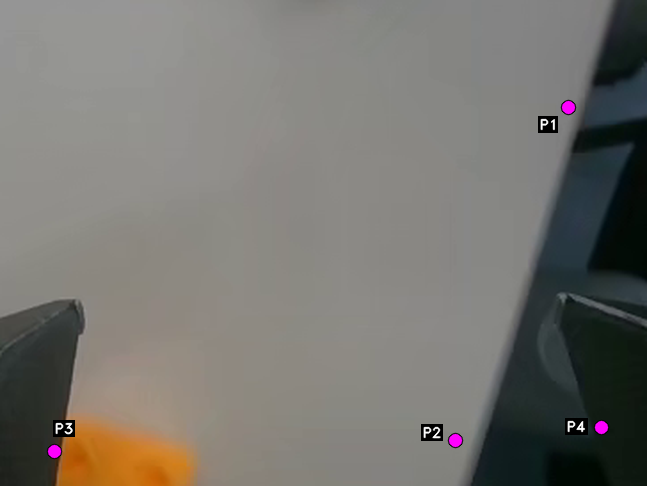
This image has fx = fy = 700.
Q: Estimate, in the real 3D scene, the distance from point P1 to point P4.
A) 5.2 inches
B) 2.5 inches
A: A
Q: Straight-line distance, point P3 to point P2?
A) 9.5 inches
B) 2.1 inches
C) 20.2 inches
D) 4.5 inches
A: D
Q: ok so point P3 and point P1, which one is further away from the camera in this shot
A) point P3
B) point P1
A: B
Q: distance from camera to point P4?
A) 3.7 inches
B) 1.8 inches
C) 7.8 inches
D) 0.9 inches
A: A
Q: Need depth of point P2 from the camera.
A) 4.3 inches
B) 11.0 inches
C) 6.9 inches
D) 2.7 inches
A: C
